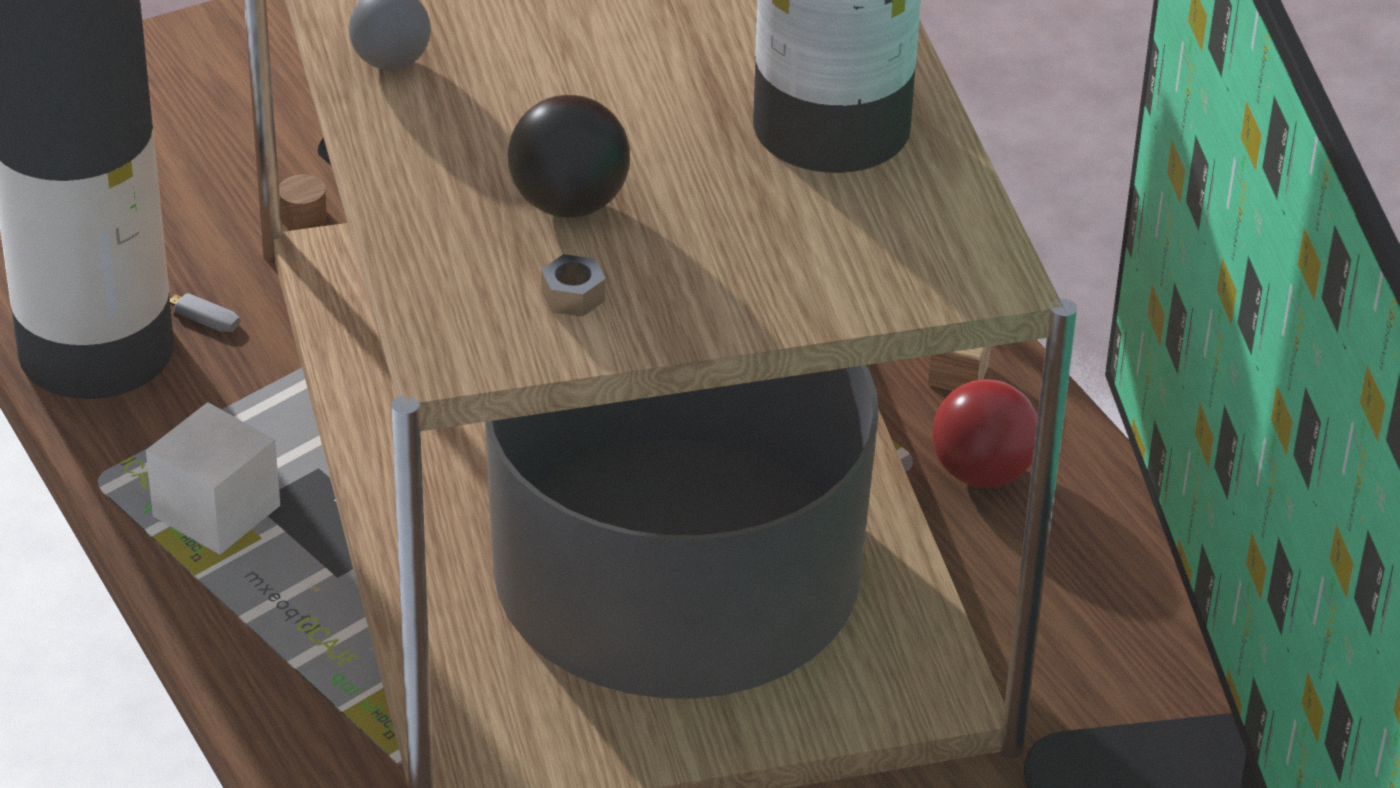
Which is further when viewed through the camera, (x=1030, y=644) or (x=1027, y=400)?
(x=1027, y=400)

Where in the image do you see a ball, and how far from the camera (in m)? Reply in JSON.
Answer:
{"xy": [985, 433], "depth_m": 1.932}

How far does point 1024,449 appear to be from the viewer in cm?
194.0

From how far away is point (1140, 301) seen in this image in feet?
5.95

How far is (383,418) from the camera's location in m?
1.98

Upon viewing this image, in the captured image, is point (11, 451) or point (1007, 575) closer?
point (1007, 575)

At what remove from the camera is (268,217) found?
2.08m

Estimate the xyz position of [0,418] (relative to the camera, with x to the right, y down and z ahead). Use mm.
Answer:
(-575, 20, 2954)

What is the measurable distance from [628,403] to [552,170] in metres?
0.33

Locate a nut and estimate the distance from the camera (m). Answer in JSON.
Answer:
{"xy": [573, 275], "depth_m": 1.631}

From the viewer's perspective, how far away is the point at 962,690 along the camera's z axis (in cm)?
183.3

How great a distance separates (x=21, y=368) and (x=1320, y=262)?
2.700 feet

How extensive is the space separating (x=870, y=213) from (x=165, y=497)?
1.507ft

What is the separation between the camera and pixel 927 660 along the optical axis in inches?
72.77

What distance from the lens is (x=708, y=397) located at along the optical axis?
6.373 feet

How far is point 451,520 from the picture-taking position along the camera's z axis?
191.8 centimetres

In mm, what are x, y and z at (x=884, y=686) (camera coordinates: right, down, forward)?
(94, 149, 1834)

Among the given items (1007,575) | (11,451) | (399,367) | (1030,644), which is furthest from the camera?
(11,451)

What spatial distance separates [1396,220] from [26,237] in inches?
62.65
